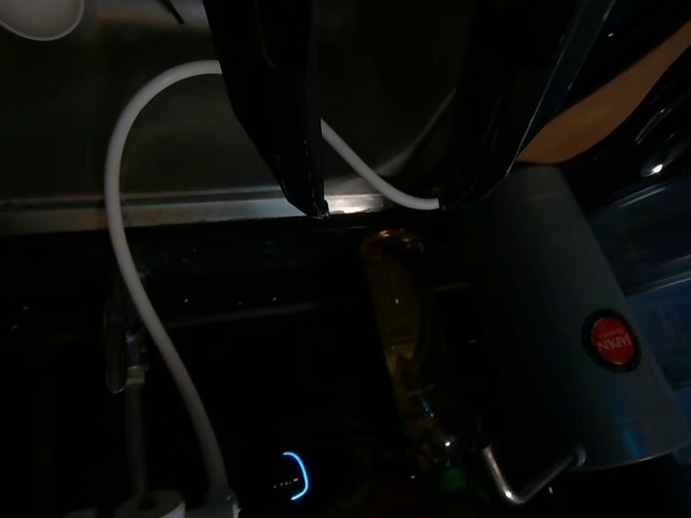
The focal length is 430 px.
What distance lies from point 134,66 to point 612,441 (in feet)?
1.63

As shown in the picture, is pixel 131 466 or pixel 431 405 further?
pixel 431 405

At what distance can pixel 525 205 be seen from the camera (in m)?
0.37

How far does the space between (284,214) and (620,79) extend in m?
0.28

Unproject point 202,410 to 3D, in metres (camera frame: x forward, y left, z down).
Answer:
(0.299, 0.103, 0.100)

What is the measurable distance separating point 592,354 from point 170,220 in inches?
14.22

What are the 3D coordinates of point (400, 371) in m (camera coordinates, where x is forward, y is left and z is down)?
(0.436, -0.051, 0.105)

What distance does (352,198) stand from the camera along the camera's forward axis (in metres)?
0.41

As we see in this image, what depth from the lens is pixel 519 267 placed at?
0.36m

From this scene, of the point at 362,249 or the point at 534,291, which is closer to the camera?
the point at 534,291

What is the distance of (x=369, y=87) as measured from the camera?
1.258ft

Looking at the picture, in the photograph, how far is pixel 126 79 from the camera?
373 mm

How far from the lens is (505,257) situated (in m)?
0.37

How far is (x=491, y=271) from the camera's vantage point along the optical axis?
37.4cm

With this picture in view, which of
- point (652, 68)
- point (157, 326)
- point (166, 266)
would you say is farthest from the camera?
point (166, 266)

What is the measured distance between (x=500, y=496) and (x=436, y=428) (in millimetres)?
178

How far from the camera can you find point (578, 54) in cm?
6.5

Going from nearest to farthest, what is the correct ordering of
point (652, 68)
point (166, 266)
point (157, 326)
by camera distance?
point (652, 68) → point (157, 326) → point (166, 266)

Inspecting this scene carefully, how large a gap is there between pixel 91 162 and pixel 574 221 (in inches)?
16.21

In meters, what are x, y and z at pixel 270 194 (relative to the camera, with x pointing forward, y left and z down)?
(0.387, 0.072, -0.067)

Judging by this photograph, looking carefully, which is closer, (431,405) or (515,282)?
(515,282)

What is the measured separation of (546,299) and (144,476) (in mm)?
353

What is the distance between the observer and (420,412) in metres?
0.43
